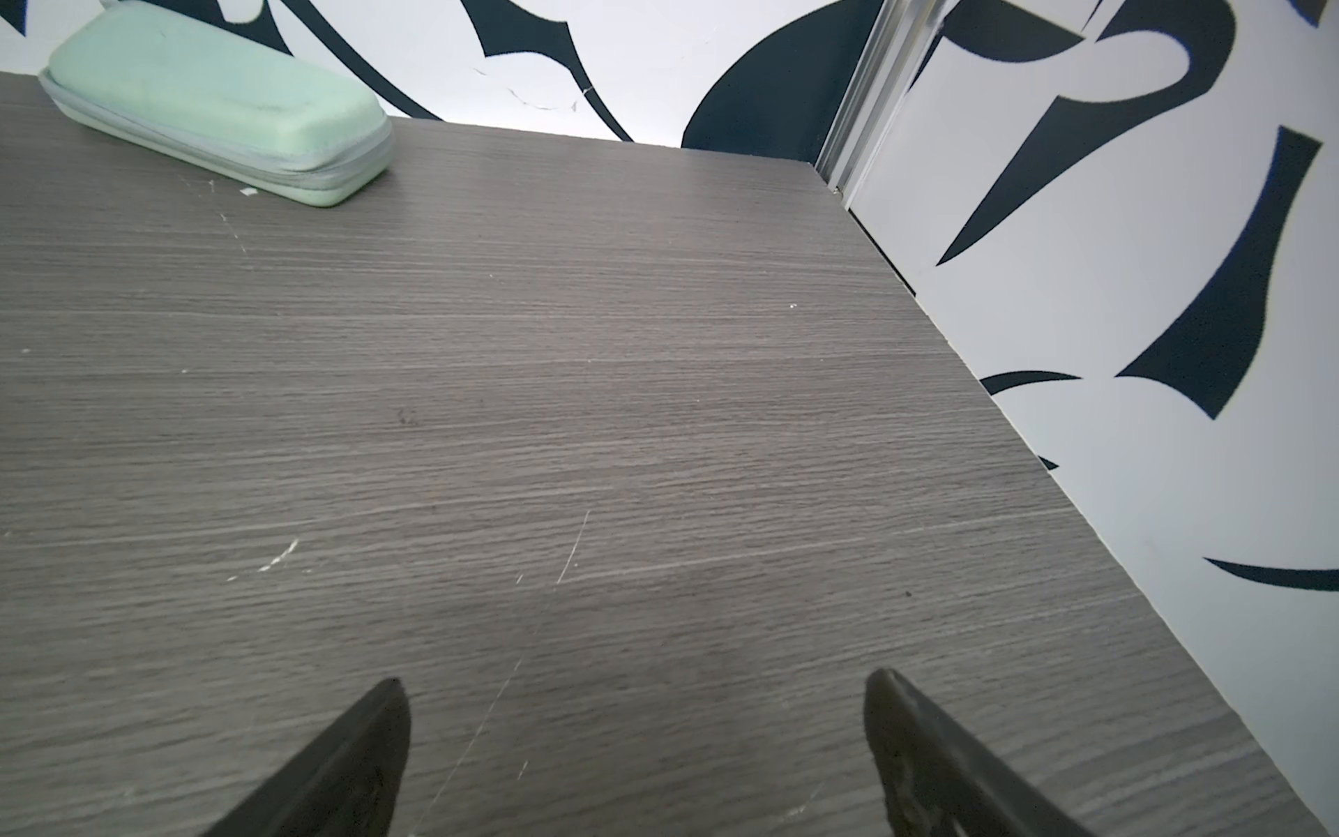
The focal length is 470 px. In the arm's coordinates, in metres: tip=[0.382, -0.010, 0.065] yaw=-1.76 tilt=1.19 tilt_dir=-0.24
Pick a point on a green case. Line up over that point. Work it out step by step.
Green case: pixel (160, 79)
Spot straight below the gripper: (634, 740)
Error right in the picture ≈ -0.256 m
Error up in the picture ≈ 0.248 m
Picture right, in the arm's axes = (cos(yaw), sin(yaw)) = (cos(-1.76), sin(-1.76)) = (-0.188, -0.982)
Picture up, in the arm's axes = (-sin(yaw), cos(yaw)) = (0.982, -0.188)
Move = error right * picture right + error up * picture up = -0.256 * (-0.188, -0.982) + 0.248 * (0.982, -0.188) = (0.292, 0.205) m
Target = tip + move = (0.382, -0.010) + (0.292, 0.205) = (0.674, 0.195) m
Length of the move = sqrt(0.292^2 + 0.205^2) = 0.357 m
Lined up already (within 0.02 m)? 0.357 >= 0.02, so no
